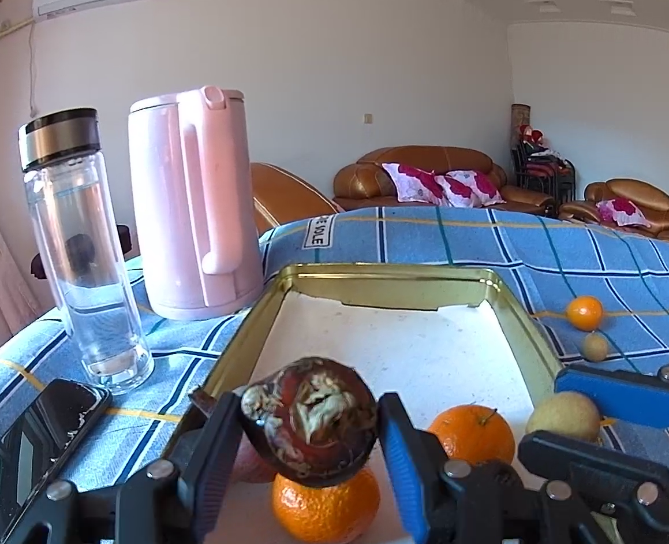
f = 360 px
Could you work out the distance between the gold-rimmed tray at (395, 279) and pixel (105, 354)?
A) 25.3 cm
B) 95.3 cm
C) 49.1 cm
A)
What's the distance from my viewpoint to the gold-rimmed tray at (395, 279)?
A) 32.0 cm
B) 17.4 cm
A)
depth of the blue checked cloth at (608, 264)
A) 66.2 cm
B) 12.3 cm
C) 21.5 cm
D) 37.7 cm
D)
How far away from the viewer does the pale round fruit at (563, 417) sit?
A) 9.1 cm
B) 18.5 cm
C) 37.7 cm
A)
